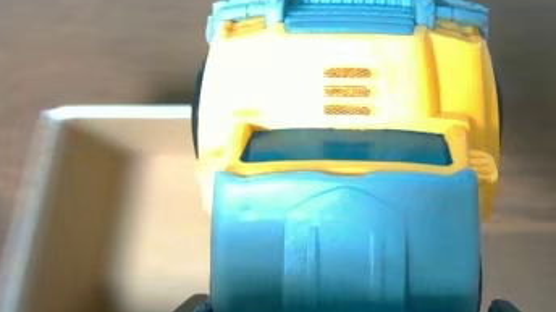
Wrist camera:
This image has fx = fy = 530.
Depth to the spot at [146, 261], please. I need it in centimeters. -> 43.4 cm
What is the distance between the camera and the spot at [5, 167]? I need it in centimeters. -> 49.3 cm
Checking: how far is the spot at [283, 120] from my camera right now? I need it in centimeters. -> 9.0 cm
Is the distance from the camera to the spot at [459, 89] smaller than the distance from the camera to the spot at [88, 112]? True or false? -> true
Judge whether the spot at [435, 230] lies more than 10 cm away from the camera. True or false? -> false
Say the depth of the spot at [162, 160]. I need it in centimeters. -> 45.4 cm
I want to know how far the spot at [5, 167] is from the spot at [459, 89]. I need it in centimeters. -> 48.5 cm
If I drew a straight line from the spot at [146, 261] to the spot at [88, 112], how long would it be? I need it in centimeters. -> 13.3 cm
